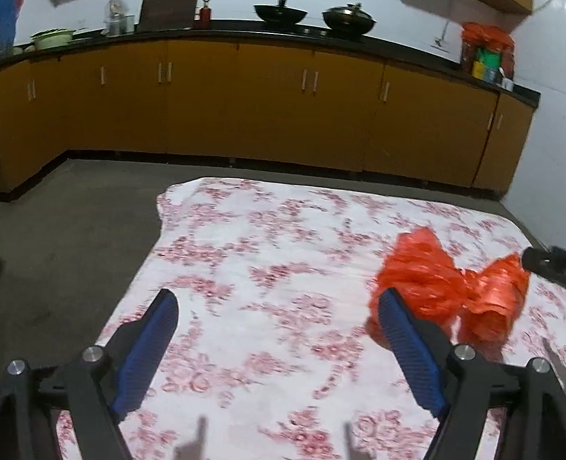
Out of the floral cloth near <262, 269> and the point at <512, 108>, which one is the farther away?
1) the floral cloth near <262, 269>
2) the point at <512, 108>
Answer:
2
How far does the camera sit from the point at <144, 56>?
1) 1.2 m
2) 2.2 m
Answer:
1
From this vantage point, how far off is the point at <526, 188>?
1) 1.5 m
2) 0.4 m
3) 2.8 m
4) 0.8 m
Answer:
1
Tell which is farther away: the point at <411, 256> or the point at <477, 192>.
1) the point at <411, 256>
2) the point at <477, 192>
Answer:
2
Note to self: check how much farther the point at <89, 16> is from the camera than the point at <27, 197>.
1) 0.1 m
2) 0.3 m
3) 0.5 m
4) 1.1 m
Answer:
2
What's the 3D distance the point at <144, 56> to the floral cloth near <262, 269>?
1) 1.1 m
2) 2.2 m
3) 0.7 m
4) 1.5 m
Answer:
4
